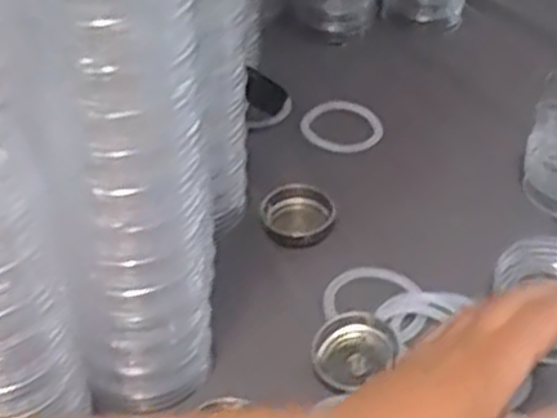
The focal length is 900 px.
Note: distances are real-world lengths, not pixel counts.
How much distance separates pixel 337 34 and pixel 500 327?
444mm

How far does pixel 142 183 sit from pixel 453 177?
357mm

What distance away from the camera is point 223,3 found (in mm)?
470

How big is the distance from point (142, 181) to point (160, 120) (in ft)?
0.095

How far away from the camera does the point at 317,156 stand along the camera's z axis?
635 mm

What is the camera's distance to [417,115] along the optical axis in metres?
0.659

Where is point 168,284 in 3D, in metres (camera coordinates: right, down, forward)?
(-0.050, 0.034, 0.405)

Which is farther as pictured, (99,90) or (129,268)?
(129,268)

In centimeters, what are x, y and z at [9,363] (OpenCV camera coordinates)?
(-11.1, 6.3, 37.2)

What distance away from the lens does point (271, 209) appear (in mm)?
571

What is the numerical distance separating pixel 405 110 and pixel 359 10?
0.433ft

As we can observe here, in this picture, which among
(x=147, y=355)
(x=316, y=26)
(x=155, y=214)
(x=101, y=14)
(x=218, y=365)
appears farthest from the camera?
(x=316, y=26)

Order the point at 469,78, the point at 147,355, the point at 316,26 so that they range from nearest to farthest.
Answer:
the point at 147,355, the point at 469,78, the point at 316,26

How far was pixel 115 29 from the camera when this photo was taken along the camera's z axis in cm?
32.4

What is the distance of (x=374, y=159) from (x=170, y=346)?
26.5cm

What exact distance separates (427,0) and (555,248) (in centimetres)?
33.5

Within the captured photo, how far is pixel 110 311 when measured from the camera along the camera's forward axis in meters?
0.411

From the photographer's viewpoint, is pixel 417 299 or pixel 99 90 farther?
pixel 417 299

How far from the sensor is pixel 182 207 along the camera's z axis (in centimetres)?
38.0

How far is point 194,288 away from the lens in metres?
0.420

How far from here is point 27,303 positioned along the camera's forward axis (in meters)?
0.355

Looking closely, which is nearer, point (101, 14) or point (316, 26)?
point (101, 14)

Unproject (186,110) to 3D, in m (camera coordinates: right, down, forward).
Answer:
(-0.036, -0.038, 0.352)
